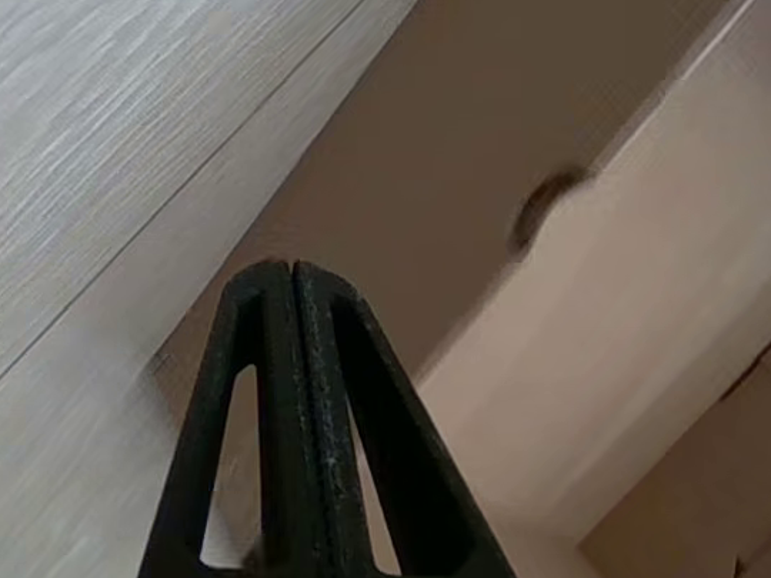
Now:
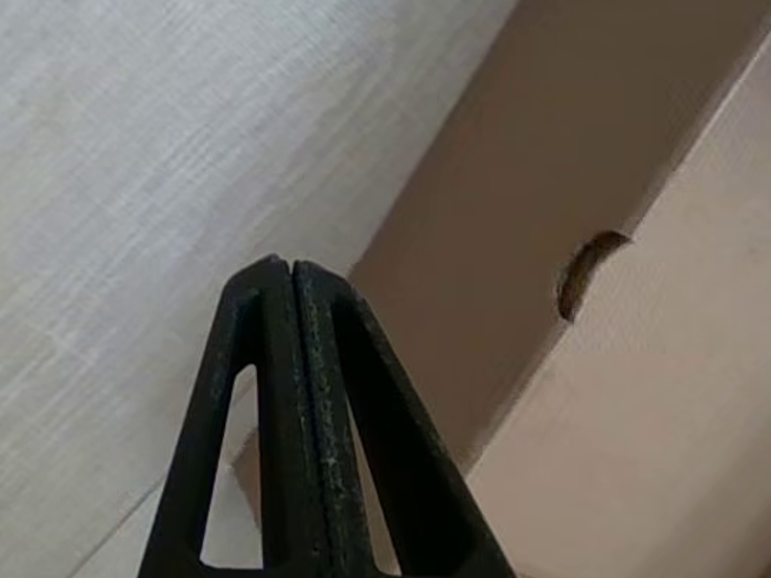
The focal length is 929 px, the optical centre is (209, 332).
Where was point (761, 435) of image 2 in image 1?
[639, 362]
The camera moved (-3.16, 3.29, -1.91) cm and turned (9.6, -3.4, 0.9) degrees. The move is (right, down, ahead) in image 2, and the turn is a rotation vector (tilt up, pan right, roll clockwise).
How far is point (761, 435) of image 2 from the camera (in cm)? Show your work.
In image 1: (639, 362)
Lens distortion: small
Without the rotation = (639, 362) rotated by (-9.6, 3.4, -0.9) degrees = (719, 516)
Shift in y = 516 - 435 = 81 px
Pixels from centre = 516 - 332 = 184 px
Depth = (focal length × move down - pixels from centre × move ahead) / shift = (929 × 3.29 - 184 × (-1.91)) / 81 = (3056.41 - (-351.44)) / 81 = 3407.85 / 81 = 42.1 cm
